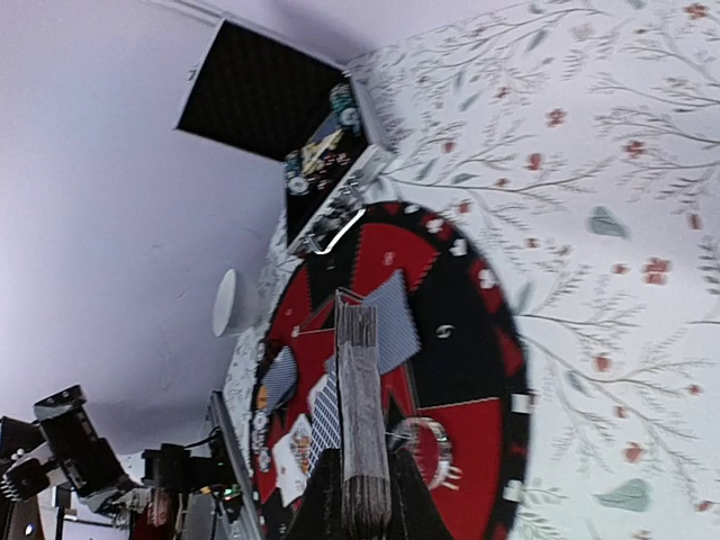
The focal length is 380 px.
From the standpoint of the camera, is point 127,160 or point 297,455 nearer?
point 297,455

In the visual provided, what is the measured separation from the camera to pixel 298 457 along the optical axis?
0.411 m

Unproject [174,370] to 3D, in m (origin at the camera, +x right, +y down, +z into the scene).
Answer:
(-0.404, 0.221, 0.741)

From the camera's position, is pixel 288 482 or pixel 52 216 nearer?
pixel 288 482

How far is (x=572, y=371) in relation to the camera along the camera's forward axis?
19.9 cm

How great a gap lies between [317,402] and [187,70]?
599 mm

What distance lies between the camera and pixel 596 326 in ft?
0.635

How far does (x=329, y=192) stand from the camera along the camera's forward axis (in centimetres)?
45.3

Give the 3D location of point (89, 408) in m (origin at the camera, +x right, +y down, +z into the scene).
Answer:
(-0.604, 0.312, 0.663)

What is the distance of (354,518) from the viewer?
63mm

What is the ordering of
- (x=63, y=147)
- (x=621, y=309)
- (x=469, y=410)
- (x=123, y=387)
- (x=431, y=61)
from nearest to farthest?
(x=621, y=309) < (x=469, y=410) < (x=431, y=61) < (x=63, y=147) < (x=123, y=387)

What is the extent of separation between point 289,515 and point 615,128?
51.4cm

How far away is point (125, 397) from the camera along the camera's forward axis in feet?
2.296

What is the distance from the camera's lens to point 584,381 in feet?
0.624

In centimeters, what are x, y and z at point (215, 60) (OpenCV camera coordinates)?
(-20.7, -29.4, 46.1)

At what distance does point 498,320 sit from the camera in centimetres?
25.3

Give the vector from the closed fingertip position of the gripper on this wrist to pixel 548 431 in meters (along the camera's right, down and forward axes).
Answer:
(0.112, 0.047, 0.106)

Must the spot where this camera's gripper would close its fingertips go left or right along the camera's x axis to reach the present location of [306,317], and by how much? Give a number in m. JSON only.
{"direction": "left", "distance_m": 0.074}

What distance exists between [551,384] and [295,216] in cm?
44.1

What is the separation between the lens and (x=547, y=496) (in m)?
0.183

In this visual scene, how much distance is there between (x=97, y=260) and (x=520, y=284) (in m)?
0.707

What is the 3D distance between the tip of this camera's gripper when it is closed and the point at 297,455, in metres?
0.371

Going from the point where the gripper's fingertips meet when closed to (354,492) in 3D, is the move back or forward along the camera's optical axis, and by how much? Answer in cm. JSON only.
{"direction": "back", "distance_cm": 2.2}

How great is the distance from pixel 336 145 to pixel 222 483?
1.937ft

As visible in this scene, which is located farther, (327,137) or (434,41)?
(327,137)

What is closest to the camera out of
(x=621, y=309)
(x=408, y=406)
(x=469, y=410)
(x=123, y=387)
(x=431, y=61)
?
(x=621, y=309)

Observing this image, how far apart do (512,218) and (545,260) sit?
0.149 ft
